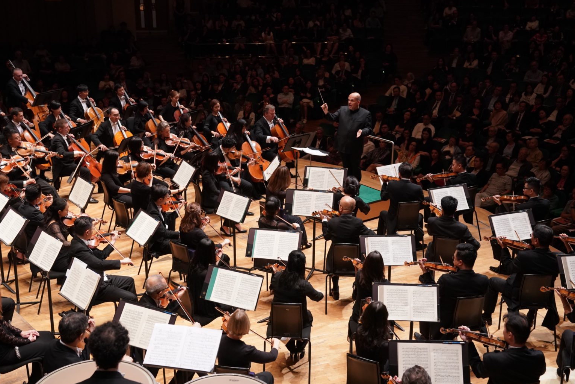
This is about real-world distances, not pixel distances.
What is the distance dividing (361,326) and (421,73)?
458 inches

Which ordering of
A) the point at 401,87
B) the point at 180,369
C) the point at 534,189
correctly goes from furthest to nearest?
the point at 401,87 → the point at 534,189 → the point at 180,369

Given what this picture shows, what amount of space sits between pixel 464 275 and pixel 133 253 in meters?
4.07

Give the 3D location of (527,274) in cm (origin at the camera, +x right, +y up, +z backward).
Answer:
(216, -74, -504)

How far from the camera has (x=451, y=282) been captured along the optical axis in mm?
4804

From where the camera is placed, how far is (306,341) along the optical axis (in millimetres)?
4885

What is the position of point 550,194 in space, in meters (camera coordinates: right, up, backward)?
(3.54, -0.04, -7.53)

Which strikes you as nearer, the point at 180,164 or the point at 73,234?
the point at 73,234

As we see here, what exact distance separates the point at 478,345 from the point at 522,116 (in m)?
5.82

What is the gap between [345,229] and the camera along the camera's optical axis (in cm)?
588

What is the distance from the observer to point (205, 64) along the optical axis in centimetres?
1448

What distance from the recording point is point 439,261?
592 cm

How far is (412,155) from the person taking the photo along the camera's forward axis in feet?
31.3

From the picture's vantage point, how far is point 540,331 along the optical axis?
5.63 m

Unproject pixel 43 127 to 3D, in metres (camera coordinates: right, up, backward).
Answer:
(-3.82, 1.01, -8.80)

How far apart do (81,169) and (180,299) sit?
11.7 feet

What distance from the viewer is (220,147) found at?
26.9 feet

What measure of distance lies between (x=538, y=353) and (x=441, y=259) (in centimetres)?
195

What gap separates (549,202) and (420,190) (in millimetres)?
1668

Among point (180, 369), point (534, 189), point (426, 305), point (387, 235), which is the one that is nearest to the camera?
point (180, 369)

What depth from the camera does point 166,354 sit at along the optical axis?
12.1 feet

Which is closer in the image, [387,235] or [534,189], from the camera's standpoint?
[387,235]

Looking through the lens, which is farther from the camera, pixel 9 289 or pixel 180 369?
pixel 9 289
